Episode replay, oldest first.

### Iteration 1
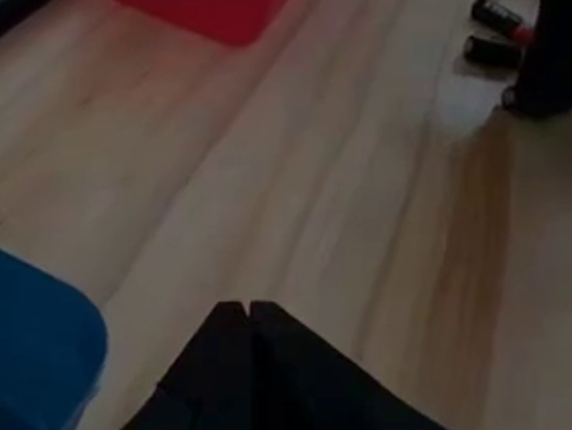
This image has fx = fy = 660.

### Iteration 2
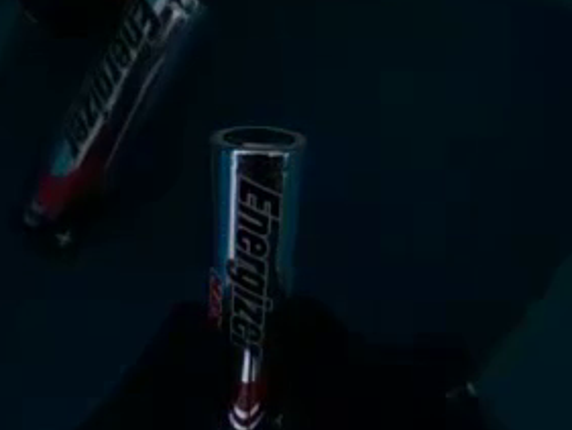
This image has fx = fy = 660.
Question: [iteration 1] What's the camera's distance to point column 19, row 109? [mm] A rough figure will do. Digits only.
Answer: 299

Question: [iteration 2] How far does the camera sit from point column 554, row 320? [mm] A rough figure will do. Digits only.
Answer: 128

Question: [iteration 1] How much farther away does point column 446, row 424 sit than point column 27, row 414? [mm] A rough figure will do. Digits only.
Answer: 49

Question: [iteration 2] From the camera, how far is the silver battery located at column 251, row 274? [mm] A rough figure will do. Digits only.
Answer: 99

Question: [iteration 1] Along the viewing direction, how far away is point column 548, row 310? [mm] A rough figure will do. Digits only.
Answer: 307

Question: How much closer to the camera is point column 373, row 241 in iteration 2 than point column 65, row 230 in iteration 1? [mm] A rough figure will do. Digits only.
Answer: 136

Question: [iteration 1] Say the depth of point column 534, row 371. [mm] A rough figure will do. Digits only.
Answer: 281

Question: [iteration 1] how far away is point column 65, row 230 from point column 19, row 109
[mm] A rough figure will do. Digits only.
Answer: 79

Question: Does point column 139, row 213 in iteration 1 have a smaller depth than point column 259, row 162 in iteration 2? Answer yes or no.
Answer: No.

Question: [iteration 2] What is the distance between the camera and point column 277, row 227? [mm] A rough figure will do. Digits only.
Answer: 98

